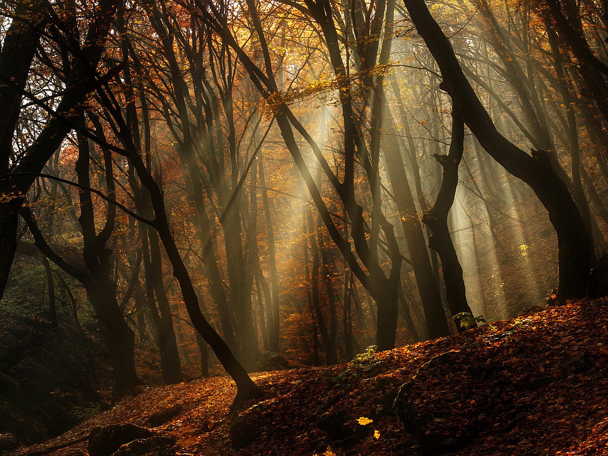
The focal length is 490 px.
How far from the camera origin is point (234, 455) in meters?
6.92

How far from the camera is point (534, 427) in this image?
14.8 ft

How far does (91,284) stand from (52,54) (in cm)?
577

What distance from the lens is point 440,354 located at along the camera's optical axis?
20.3ft

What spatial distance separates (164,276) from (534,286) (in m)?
18.7

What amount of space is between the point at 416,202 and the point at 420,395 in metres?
22.3

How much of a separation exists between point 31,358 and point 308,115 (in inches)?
562

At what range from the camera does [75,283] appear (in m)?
24.9

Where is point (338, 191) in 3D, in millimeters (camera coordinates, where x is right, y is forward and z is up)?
(713, 10085, 753)

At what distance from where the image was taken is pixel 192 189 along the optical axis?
1813 centimetres

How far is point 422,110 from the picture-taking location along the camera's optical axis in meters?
27.1

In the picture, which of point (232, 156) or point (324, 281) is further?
point (324, 281)

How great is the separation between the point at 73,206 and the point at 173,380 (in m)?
5.98

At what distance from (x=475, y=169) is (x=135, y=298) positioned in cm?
2906

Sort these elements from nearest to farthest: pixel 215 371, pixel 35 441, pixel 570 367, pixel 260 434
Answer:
1. pixel 570 367
2. pixel 260 434
3. pixel 35 441
4. pixel 215 371

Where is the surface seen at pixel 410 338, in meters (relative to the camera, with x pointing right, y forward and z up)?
(5.41, 24.68, -5.61)

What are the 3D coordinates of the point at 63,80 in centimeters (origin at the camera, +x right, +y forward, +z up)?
(-552, 1126, 338)

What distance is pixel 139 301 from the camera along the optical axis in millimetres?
25005

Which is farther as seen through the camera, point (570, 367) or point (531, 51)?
point (531, 51)

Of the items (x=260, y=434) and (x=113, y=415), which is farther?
(x=113, y=415)

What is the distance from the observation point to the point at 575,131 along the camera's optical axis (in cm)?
1264

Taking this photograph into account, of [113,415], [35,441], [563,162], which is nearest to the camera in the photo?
[113,415]

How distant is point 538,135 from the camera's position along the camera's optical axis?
43.8ft
